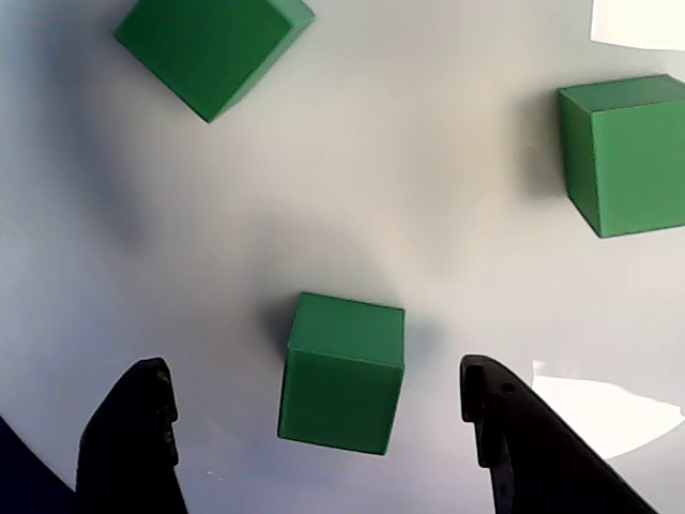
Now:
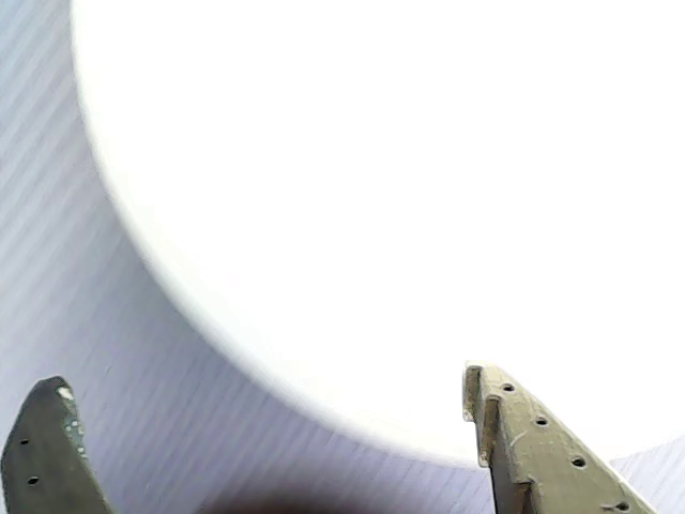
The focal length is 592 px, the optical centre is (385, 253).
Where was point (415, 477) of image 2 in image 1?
out of view
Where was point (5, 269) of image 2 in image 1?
out of view
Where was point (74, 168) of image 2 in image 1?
out of view
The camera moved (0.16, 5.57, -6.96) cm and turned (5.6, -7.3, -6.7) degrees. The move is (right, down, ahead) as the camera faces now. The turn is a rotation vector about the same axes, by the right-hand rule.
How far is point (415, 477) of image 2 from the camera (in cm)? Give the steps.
Same point in image 1: out of view, so can't triangulate
Estimated depth ≈ 19.9 cm
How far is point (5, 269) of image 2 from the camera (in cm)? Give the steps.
Same point in image 1: out of view, so can't triangulate
Estimated depth ≈ 18.4 cm
